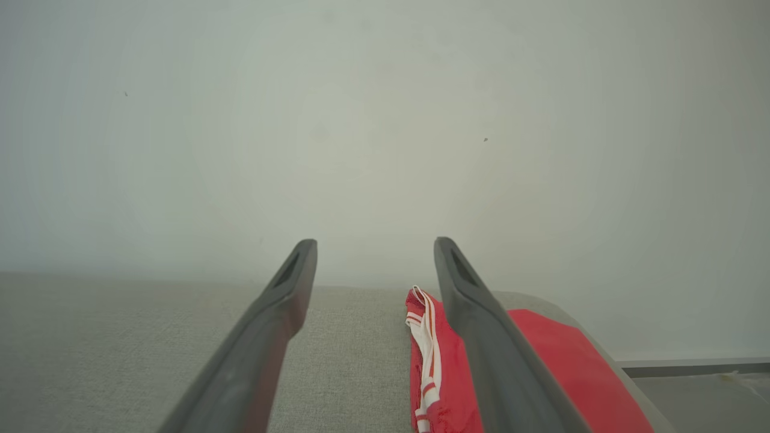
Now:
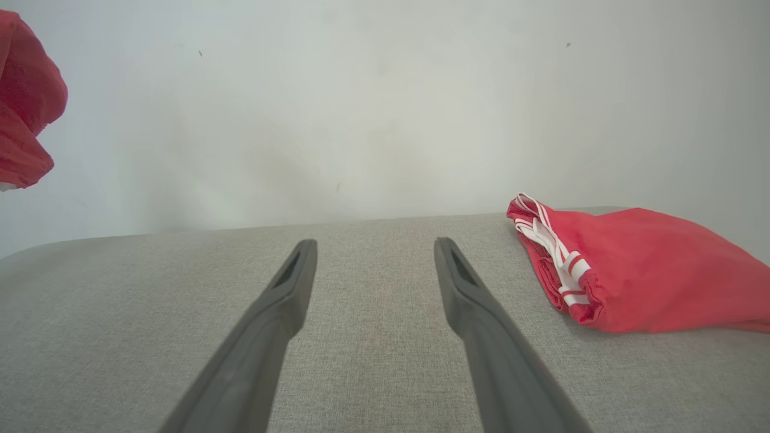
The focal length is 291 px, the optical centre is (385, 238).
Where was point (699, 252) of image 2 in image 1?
[559, 375]
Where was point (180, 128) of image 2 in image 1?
[93, 161]
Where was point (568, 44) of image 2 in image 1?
[485, 140]
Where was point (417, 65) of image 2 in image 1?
[346, 138]
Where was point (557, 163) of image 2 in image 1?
[473, 243]
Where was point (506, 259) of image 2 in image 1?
[388, 358]
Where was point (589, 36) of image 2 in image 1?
[504, 136]
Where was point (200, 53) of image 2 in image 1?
[123, 92]
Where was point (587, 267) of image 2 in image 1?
[436, 397]
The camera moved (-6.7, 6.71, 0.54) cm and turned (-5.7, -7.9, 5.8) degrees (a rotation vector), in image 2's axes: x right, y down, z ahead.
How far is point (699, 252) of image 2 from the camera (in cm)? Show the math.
Match in image 1: (559, 375)
Lens distortion: too large to triangulate
Depth ~ 23.2 cm
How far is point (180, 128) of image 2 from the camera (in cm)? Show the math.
Match in image 1: (93, 161)
Lens distortion: too large to triangulate
Depth ~ 51.2 cm
